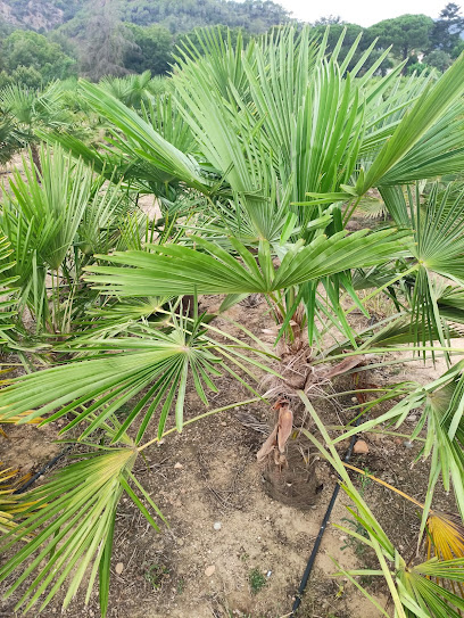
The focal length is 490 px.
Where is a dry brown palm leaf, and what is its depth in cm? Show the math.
Pixel: (279, 433)
Edge pixels: (263, 460), (288, 401)
Size in pixels = √((288 - 263)² + (460 - 401)²) = 64 px
Physical size ≈ 18.9 cm
Distance = focal length · physical size / size in pixels = 490 · 18.9 / 64 = 144.7 cm
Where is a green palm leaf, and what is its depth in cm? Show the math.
Pixel: (233, 273)
Edge pixels: (90, 280), (402, 248)
Size in pixels = √((402 - 90)² + (280 - 248)²) = 314 px
Physical size ≈ 62.0 cm
Distance = focal length · physical size / size in pixels = 490 · 62.0 / 314 = 96.8 cm
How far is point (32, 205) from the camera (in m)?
1.465
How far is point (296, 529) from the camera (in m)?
1.650
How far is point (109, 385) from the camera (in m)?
1.071
